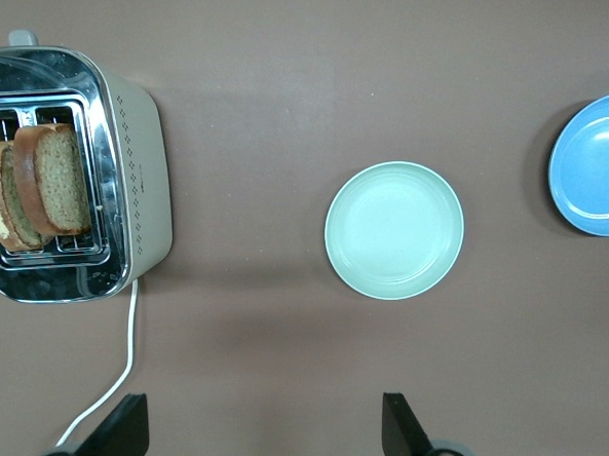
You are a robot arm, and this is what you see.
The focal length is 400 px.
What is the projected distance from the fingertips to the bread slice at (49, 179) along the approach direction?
20.8 cm
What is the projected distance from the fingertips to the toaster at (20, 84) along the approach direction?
22.1 cm
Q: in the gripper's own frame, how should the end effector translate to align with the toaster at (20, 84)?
Left 24.3 cm, up 19.9 cm
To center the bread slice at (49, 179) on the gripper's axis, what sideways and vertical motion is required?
Left 21.2 cm, up 11.0 cm
